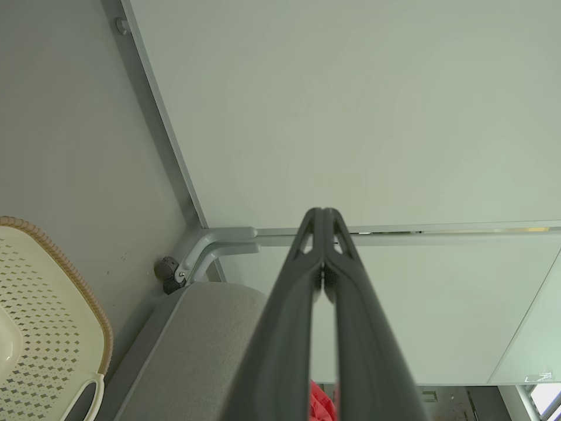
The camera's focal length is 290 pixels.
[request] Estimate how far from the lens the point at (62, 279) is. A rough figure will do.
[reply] I'd say 0.42 m.
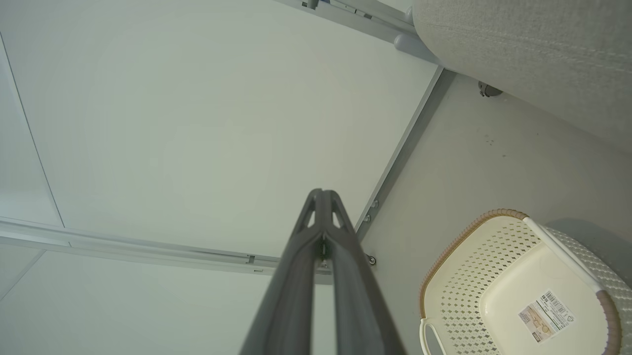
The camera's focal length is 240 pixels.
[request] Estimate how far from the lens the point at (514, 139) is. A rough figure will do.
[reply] I'd say 0.52 m.
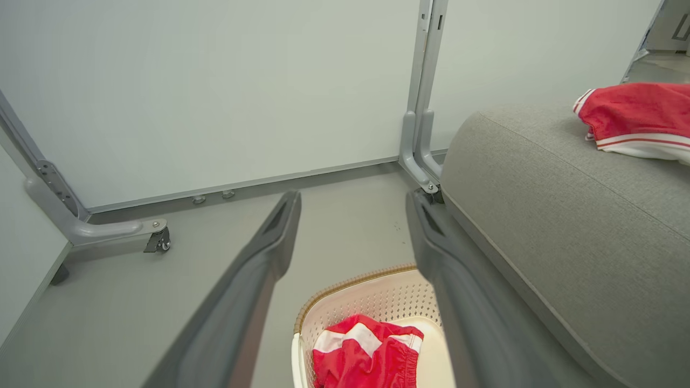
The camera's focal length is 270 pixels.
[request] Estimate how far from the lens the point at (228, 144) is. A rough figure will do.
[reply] I'd say 0.71 m.
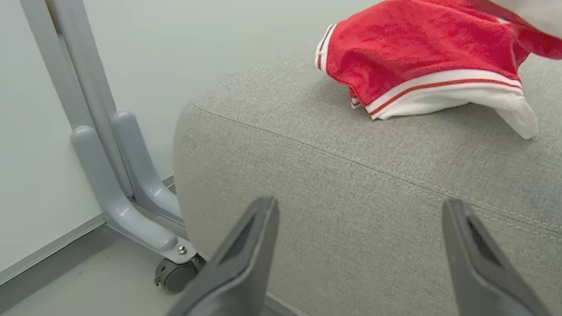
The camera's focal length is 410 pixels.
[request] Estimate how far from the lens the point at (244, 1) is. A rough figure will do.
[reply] I'd say 0.89 m.
